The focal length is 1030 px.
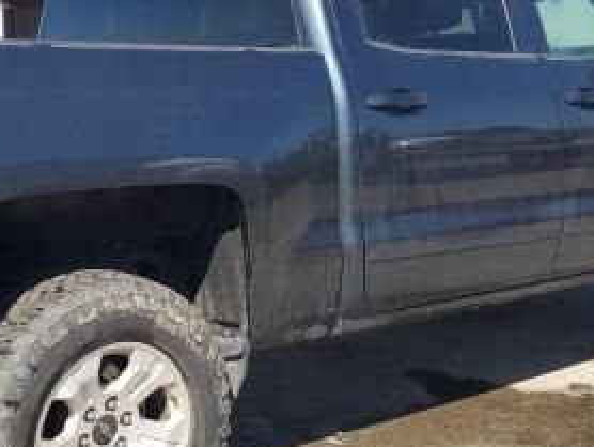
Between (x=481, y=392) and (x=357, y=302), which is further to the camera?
(x=481, y=392)

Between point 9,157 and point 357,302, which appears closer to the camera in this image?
point 9,157

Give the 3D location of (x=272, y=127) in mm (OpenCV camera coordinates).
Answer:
(-75, -284, 3079)

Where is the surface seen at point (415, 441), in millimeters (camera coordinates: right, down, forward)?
(454, 846, 4055)

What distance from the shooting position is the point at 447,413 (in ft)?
14.5

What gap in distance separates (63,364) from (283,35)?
1.40 metres

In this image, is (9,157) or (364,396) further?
(364,396)

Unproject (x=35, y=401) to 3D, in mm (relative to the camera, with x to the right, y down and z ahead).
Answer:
(-667, 454, 2567)

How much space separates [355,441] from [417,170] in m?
1.18

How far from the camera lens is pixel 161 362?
2.85m

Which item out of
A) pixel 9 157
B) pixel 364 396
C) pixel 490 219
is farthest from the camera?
pixel 364 396

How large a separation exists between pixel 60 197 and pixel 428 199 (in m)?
1.31

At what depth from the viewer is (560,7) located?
4.42 metres

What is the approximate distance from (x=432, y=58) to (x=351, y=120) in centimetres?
50

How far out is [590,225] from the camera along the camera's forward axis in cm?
424

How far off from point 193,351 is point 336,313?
64 cm

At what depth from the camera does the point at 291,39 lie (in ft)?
11.2

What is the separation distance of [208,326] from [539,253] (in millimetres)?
1584

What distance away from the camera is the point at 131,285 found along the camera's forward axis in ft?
9.27

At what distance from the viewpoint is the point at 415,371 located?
505 centimetres

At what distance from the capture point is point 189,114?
2881 mm

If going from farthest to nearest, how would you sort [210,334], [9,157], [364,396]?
1. [364,396]
2. [210,334]
3. [9,157]

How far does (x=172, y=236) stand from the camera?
3225 millimetres
